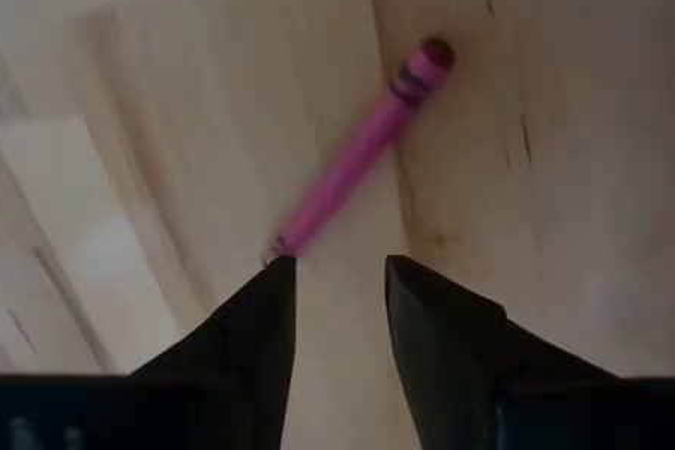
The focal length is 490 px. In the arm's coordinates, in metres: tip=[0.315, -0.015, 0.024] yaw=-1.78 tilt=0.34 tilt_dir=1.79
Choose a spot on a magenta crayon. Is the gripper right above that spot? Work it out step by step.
Magenta crayon: at (356, 164)
Spot straight below the gripper: (377, 214)
Offset right in the picture ≈ -0.006 m
Offset up in the picture ≈ 0.017 m
Picture right, in the arm's axes = (cos(yaw), sin(yaw)) = (cos(-1.78), sin(-1.78)) = (-0.208, -0.978)
Picture up, in the arm's axes = (-sin(yaw), cos(yaw)) = (0.978, -0.208)
Move = offset right × picture right + offset up × picture up = -0.006 × (-0.208, -0.978) + 0.017 × (0.978, -0.208) = (0.018, 0.002) m
New position = tip + move = (0.315, -0.015) + (0.018, 0.002) = (0.333, -0.013) m
Distance to move = √(0.018² + 0.002²) = 0.018 m
Lined up (within 0.02 m)? 0.018 < 0.02, so yes
